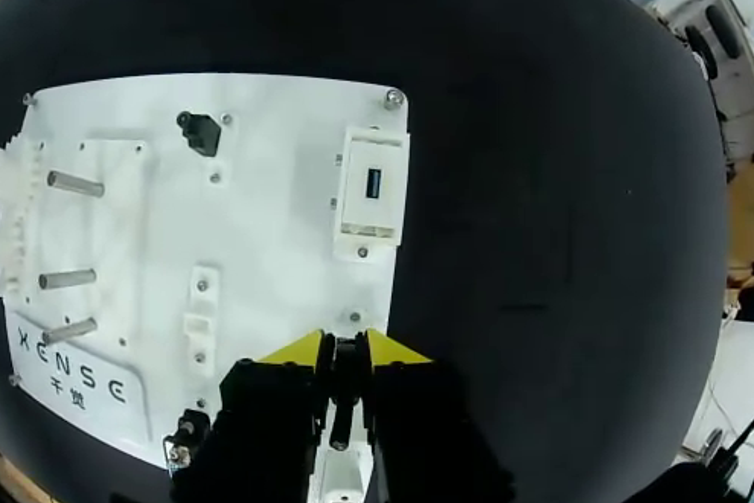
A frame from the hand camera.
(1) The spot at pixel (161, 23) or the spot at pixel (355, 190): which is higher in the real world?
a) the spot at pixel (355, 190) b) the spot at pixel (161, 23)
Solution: a)
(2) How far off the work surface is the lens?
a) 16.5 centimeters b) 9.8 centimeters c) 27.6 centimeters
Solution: a)
